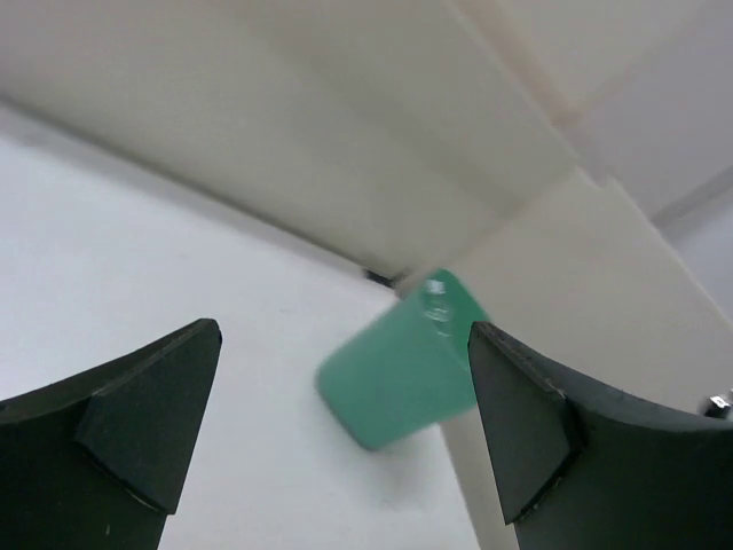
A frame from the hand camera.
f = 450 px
Query: closer one? the spot at pixel (560, 449) / the spot at pixel (139, 151)
Result: I'd say the spot at pixel (560, 449).
Query: closer one? the spot at pixel (728, 195) / the spot at pixel (590, 24)
Result: I'd say the spot at pixel (590, 24).
Query: closer one? the spot at pixel (86, 191) / the spot at pixel (365, 228)
Result: I'd say the spot at pixel (86, 191).
Query: What's the range from the camera to the spot at pixel (512, 303) (centimeters)?
Result: Close to 102.2 cm.
Query: Between the spot at pixel (365, 228) and the spot at pixel (728, 195), how far is it (centimeters)?
Result: Around 95.1 cm.
